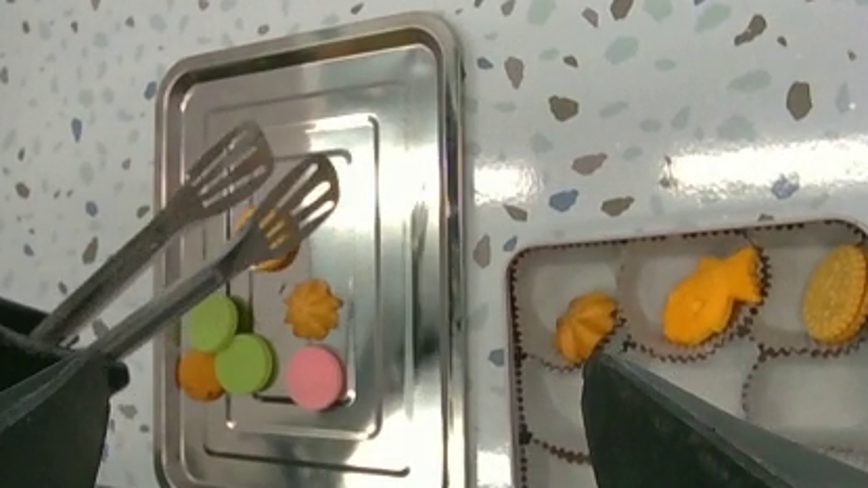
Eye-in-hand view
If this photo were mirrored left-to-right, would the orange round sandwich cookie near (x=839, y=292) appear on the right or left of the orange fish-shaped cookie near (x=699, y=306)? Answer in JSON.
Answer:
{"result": "left"}
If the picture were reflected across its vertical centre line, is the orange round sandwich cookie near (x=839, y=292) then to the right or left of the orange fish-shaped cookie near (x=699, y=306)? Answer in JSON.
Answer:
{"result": "left"}
